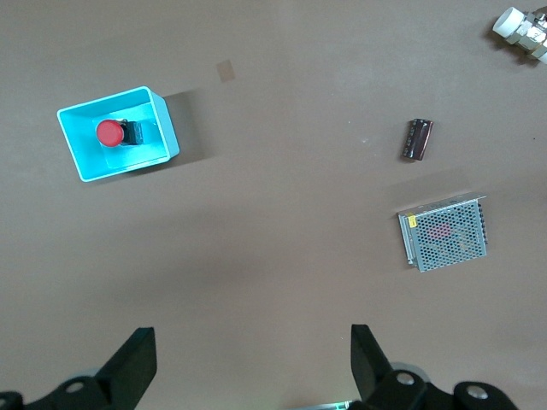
(1) Check: the surface at (234, 213) nearer than 940 millimetres to camera?
Solution: yes
(2) What's the distance from my viewpoint to the surface at (383, 236)?
Solution: around 567 millimetres
(3) Report the point-to-point distance between the surface at (393, 231) and the surface at (234, 213).
Solution: around 273 millimetres
(4) Camera-to-surface at (101, 214) range?
Solution: around 579 millimetres
(5) Estimate the real-world distance between the surface at (101, 214) and the surface at (112, 311).
Solution: around 187 millimetres
(6) Report the depth value at the surface at (516, 167).
Solution: around 533 millimetres
(7) Between the surface at (383, 236) and the surface at (353, 170), what's the distance?
Solution: around 126 millimetres
(8) How far away does the surface at (393, 231) sit from the point where this was shot?
Solution: around 564 millimetres
